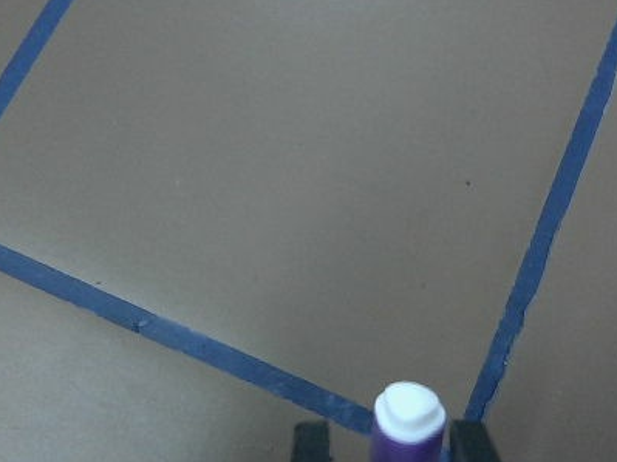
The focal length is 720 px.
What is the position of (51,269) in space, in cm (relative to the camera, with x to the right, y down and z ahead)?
(-10.8, 1.6, 30.6)

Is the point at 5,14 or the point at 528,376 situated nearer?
the point at 528,376

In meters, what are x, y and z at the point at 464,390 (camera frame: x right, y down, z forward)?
(0.064, 0.065, 0.292)

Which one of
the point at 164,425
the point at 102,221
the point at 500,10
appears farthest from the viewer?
the point at 500,10

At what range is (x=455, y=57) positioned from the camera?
32.7cm

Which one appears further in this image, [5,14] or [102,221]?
[5,14]

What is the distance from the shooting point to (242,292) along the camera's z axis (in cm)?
30.3

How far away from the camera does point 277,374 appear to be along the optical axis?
29.4 centimetres

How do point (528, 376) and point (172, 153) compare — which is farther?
point (172, 153)

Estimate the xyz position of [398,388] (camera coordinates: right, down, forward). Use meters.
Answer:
(0.019, 0.034, 0.156)

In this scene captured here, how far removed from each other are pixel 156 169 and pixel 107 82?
0.048m

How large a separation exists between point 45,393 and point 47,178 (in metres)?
0.091

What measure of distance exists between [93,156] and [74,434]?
0.117m

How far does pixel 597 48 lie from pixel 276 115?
0.502 ft

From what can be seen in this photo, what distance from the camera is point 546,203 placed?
0.310 meters

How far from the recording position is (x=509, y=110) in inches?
12.62

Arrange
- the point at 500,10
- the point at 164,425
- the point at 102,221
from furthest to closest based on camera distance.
the point at 500,10
the point at 102,221
the point at 164,425

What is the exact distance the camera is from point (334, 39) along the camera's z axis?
33.0 centimetres

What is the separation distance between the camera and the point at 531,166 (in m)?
0.314

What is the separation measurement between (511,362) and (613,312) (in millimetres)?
49

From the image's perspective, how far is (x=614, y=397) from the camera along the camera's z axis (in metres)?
0.290

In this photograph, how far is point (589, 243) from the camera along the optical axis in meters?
0.305

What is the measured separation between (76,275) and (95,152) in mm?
55
